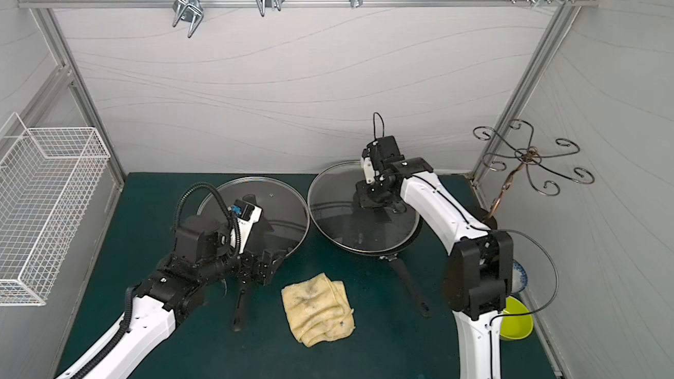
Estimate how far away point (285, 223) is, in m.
1.15
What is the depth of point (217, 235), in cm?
61.9
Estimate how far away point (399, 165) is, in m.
0.73
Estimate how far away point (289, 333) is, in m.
0.90
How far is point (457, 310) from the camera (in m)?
0.61
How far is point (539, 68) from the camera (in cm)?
95.4
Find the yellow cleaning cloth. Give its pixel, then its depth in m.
(318, 309), 0.922 m
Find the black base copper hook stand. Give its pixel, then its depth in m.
(522, 153), 0.845 m
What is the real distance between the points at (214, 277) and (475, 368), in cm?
46.8
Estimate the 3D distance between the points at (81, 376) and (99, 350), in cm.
3.4
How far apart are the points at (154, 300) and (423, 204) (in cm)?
47.9
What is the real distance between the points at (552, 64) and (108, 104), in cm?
117.2
